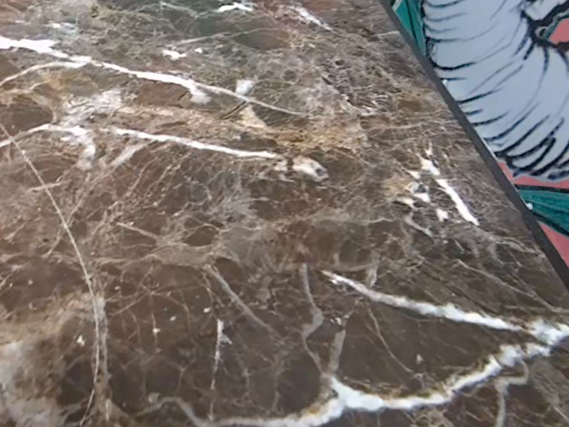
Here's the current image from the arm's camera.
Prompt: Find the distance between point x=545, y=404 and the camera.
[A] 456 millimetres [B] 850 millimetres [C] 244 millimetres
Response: C

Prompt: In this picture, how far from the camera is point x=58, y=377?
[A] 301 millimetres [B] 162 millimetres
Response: B

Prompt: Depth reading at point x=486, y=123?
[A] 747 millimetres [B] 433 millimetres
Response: B

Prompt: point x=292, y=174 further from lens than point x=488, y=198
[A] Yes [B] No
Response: B

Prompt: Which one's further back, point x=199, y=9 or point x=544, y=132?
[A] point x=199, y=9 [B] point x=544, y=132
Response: B

